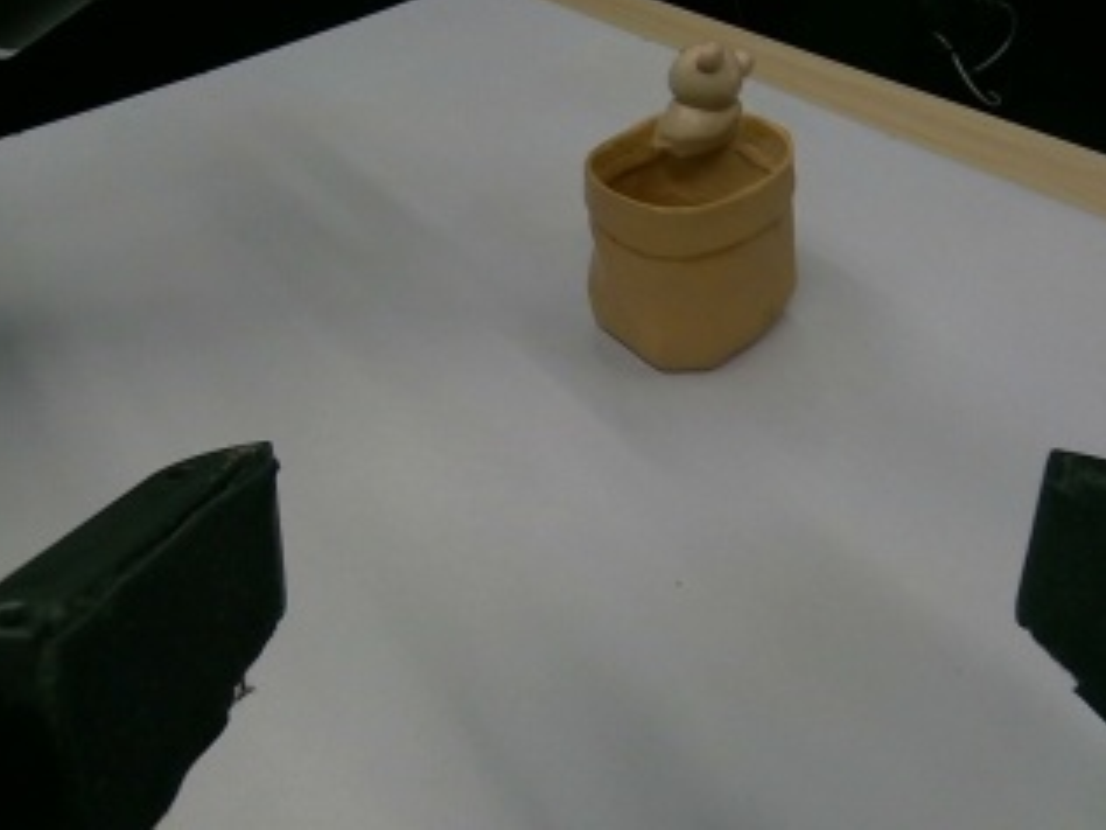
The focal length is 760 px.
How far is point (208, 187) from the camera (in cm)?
43.8
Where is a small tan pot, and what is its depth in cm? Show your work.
Location: (691, 253)
Edge pixels: (691, 47), (691, 369)
Size in pixels = 369 - 47 = 322 px
True size ~ 11.7 cm
Distance = focal length * true size / size in pixels = 760 * 11.7 / 322 = 27.6 cm
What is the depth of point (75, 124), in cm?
51.0
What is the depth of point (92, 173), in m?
0.462
